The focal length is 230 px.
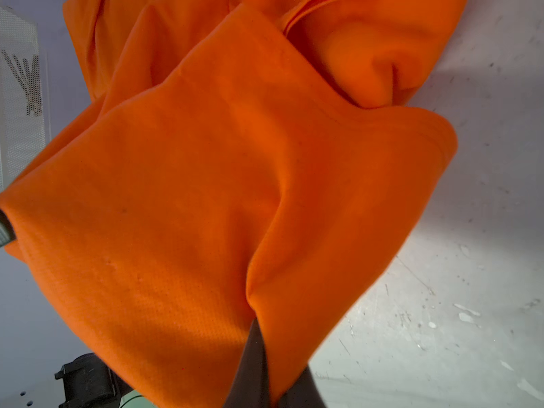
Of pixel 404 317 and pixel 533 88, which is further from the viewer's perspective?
pixel 404 317

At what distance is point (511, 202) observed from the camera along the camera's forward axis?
0.12m

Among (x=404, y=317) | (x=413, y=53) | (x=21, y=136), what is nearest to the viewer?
(x=413, y=53)

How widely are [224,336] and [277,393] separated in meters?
0.04

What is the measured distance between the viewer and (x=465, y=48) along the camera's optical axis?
120 mm

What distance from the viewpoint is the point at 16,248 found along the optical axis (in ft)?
0.33

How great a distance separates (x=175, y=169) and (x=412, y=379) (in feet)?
0.63

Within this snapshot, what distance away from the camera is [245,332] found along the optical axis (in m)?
0.09

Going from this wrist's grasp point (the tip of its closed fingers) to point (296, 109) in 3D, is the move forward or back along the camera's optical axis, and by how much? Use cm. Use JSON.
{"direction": "forward", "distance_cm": 2.4}

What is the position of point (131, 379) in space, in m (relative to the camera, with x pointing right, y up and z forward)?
(-0.057, -0.066, 0.093)

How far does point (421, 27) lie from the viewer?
0.371ft

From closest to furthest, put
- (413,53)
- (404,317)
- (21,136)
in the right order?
(413,53) → (404,317) → (21,136)

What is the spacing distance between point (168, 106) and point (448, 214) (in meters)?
0.16

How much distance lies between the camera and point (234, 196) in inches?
4.14

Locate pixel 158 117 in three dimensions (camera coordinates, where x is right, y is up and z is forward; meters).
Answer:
(-0.054, 0.039, 0.109)

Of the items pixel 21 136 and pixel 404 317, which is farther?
pixel 21 136

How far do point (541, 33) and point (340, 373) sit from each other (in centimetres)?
22.9

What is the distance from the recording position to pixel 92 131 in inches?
4.02

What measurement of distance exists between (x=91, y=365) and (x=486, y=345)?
528 mm

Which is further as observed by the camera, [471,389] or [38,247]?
[471,389]

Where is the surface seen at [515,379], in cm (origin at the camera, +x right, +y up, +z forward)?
(12.6, -8.5, 12.1)

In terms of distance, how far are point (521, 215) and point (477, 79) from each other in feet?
0.22

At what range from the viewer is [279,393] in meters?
0.06

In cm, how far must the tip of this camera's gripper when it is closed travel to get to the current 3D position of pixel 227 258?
3.3

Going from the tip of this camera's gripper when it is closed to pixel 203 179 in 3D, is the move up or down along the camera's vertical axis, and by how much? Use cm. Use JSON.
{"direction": "up", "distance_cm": 5.9}

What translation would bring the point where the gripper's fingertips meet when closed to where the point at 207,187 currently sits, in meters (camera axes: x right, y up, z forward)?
(-0.030, 0.056, 0.010)

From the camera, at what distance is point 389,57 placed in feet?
0.39
